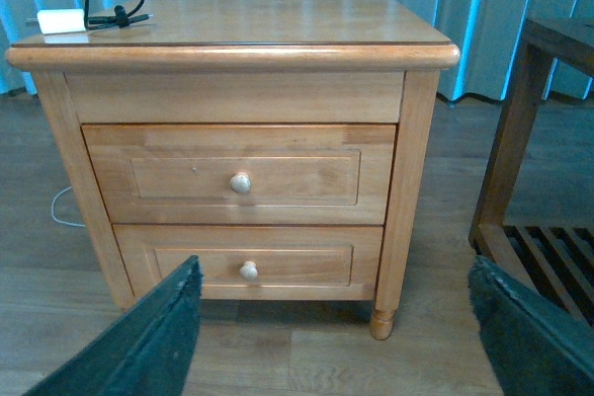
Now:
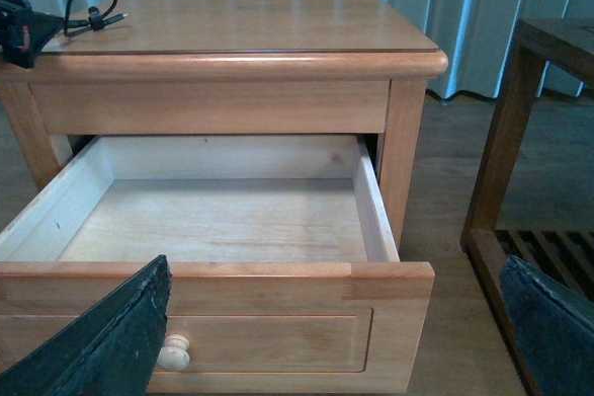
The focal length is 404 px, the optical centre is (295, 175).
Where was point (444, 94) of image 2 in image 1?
[452, 96]
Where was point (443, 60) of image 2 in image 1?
[455, 52]
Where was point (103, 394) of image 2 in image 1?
on the gripper
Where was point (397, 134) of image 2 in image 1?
[410, 124]
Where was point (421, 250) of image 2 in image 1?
[430, 246]
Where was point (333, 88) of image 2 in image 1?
[350, 79]
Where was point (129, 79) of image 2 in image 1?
[158, 69]
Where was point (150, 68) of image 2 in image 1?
[179, 59]
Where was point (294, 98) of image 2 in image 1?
[314, 89]
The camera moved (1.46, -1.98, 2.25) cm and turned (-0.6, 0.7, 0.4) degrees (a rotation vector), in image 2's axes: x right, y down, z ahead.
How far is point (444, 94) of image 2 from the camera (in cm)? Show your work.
Match in image 1: (452, 96)
Lens distortion: small
Corrected for the turn = (452, 96) rotated by (0.6, -0.7, -0.4) degrees = (446, 91)
Parallax in y = 91 - 94 = -3 px, too small to triangulate
Estimated depth ≈ 167.9 cm
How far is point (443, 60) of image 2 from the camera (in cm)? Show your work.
Match in image 1: (455, 52)
Lens distortion: small
Corrected for the turn = (455, 52) rotated by (0.6, -0.7, -0.4) degrees = (449, 47)
Parallax in y = 47 - 60 = -13 px
Pixels from centre = 47 - 175 = -128 px
Depth = (focal length * move down - pixels from centre * move ahead) / parallax = (404 * (-1.98) - (-128) * 2.25) / (-13) = (-799.92 - (-288)) / (-13) = -511.92 / (-13) = 39.4 cm
